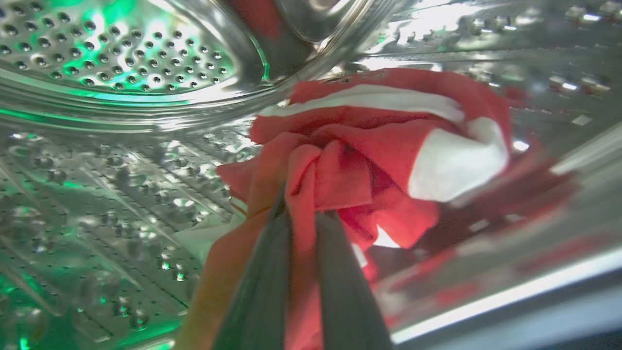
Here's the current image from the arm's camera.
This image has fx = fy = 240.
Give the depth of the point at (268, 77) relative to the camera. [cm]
34.5 cm
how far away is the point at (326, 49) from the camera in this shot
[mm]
344 mm
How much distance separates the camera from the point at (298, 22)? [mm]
301 mm
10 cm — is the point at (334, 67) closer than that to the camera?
no
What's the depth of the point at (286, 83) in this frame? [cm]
34.9 cm
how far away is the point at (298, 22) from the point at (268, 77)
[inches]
3.2 in
